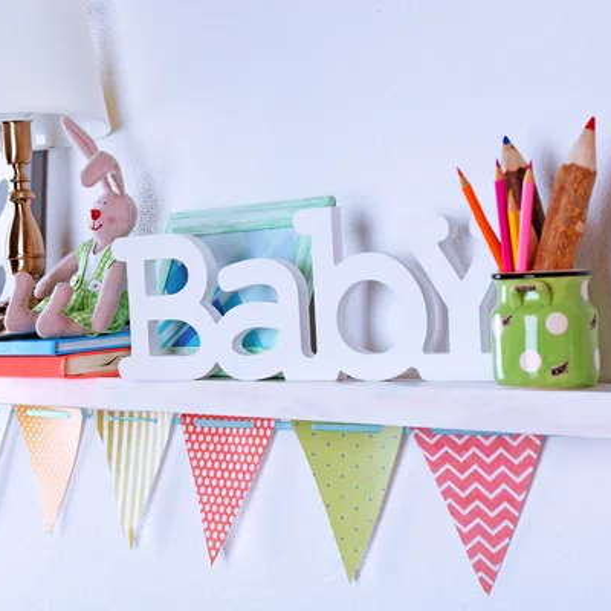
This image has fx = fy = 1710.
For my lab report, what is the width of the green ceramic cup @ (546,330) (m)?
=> roughly 0.1 m
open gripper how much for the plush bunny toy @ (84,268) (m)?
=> roughly 0.1 m
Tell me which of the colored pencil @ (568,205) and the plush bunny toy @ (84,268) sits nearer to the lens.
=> the colored pencil
